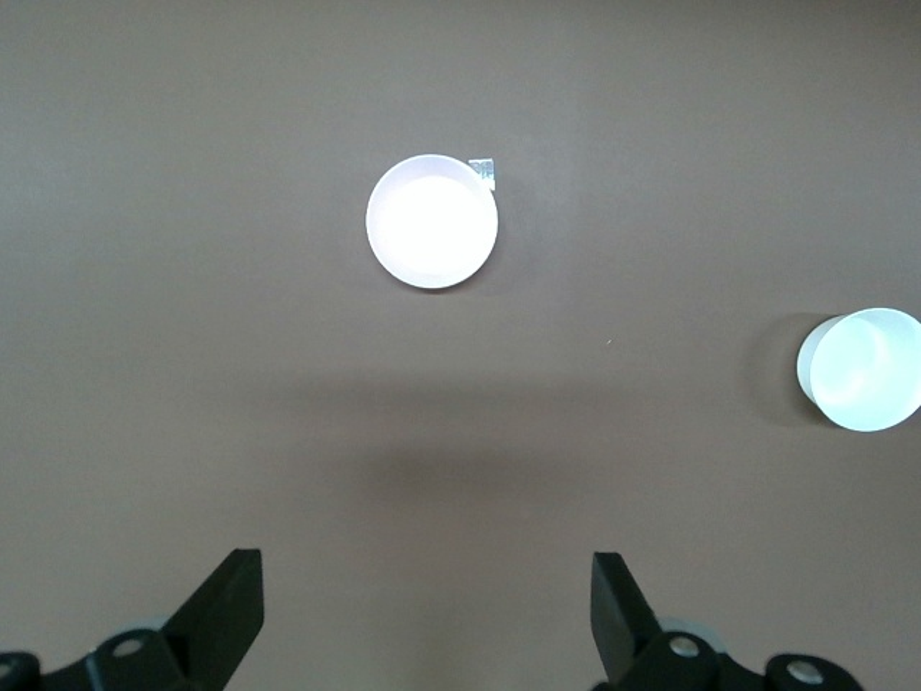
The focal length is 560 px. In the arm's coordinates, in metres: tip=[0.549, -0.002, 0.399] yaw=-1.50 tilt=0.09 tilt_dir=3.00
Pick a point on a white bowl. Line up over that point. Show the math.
White bowl: pixel (433, 216)
Going straight down, the gripper lands at: (462, 343)
Offset right in the image: about -0.024 m
Offset up in the image: about 0.124 m
Image right, in the arm's axes = (cos(yaw), sin(yaw)) = (cos(-1.50), sin(-1.50)) = (0.071, -0.997)
Image up, in the arm's axes = (-sin(yaw), cos(yaw)) = (0.997, 0.071)
Move = offset right * image right + offset up * image up = -0.024 * (0.071, -0.997) + 0.124 * (0.997, 0.071) = (0.122, 0.033) m
New position = tip + move = (0.549, -0.002) + (0.122, 0.033) = (0.671, 0.031) m
Length of the move = sqrt(0.122^2 + 0.033^2) = 0.126 m
Lined up already (within 0.02 m)? 0.126 >= 0.02, so no
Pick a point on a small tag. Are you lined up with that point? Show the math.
Small tag: pixel (484, 166)
Going straight down, the gripper lands at: (462, 343)
Offset right in the image: about 0.025 m
Offset up in the image: about 0.171 m
Image right, in the arm's axes = (cos(yaw), sin(yaw)) = (cos(-1.50), sin(-1.50)) = (0.071, -0.997)
Image up, in the arm's axes = (-sin(yaw), cos(yaw)) = (0.997, 0.071)
Move = offset right * image right + offset up * image up = 0.025 * (0.071, -0.997) + 0.171 * (0.997, 0.071) = (0.172, -0.013) m
New position = tip + move = (0.549, -0.002) + (0.172, -0.013) = (0.721, -0.015) m
Length of the move = sqrt(0.172^2 + (-0.013)^2) = 0.172 m
Lined up (within 0.02 m)? 0.172 >= 0.02, so no
